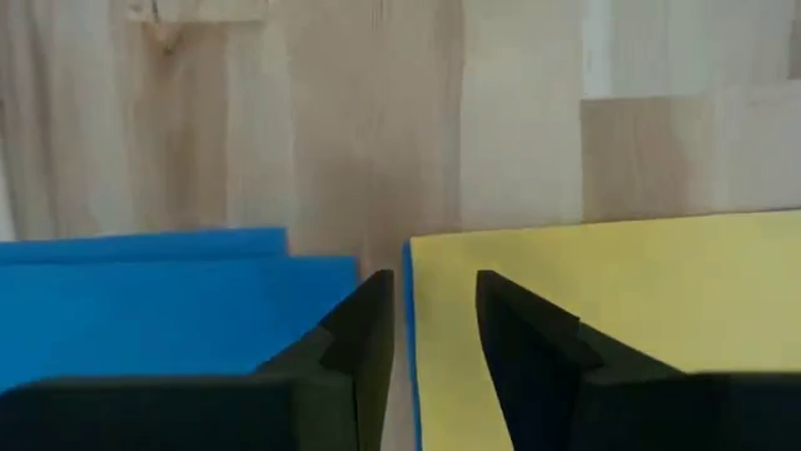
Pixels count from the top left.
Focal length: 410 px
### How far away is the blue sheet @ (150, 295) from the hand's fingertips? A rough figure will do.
About 8 cm

